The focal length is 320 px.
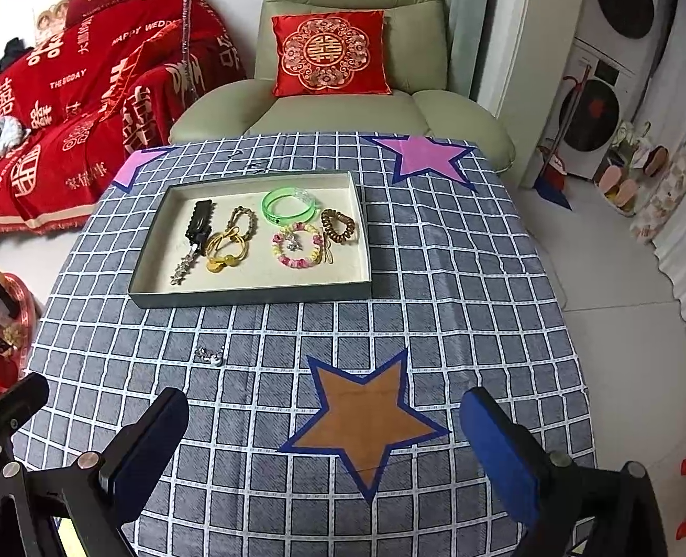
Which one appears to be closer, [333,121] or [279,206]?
[279,206]

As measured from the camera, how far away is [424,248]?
426 millimetres

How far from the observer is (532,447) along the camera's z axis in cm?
7.1

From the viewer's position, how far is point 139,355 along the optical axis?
0.31m

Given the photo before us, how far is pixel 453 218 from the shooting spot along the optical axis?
470 millimetres

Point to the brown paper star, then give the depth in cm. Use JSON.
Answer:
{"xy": [366, 424], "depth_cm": 28.8}

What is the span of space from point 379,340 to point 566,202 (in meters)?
1.69

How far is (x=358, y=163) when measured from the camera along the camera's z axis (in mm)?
538

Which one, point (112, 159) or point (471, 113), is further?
point (112, 159)

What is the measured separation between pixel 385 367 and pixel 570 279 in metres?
1.29

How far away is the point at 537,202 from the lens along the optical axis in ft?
4.76

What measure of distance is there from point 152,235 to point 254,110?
0.67 m

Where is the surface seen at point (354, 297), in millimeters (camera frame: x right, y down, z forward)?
(13, 22, 367)

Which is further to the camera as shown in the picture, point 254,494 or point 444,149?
point 444,149

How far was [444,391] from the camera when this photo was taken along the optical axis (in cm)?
31.0

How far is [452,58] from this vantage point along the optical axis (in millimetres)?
1062

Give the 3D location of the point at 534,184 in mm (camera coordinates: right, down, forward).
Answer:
(1041, -521, 1471)

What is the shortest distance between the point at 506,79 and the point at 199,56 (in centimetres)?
122.0
